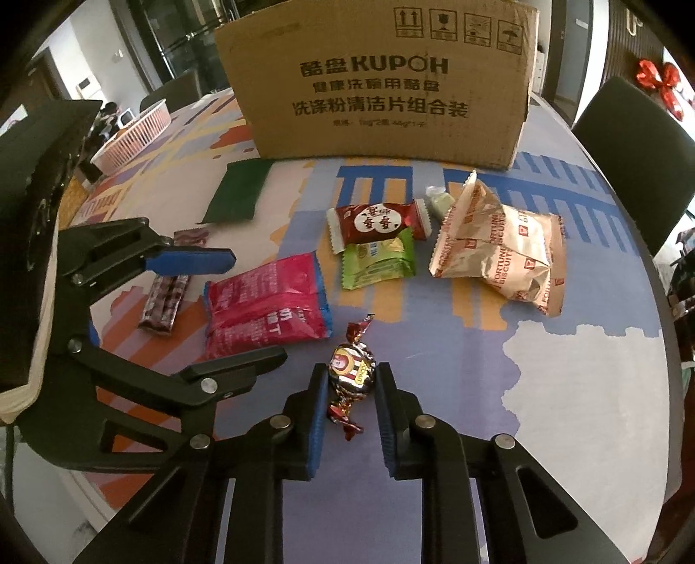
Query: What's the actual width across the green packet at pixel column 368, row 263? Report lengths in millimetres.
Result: Best guess: 22 mm.
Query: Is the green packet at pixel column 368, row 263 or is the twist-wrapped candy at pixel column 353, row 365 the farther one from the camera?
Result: The green packet is farther.
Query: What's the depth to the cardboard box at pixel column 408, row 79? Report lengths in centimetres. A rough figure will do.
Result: That's 13 cm.
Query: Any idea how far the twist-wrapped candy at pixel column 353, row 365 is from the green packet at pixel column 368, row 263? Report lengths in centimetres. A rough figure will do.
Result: Roughly 6 cm in a straight line.
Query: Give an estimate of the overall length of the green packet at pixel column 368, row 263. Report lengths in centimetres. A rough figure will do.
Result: Maybe 4 cm.
